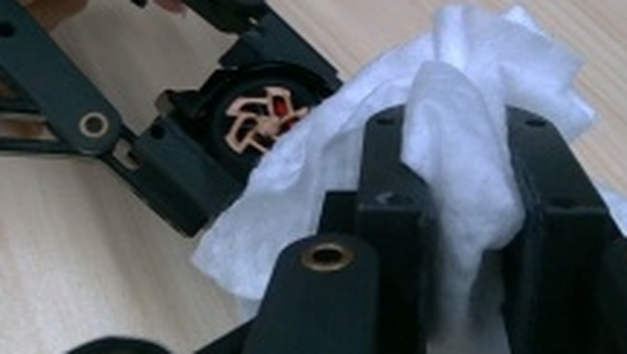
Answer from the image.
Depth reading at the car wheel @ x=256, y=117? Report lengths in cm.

13.6 cm.

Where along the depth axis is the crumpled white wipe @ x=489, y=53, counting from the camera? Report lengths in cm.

10.2 cm.

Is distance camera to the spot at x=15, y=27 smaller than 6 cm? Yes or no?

No.

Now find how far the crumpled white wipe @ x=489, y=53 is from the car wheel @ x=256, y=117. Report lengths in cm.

5.4 cm.

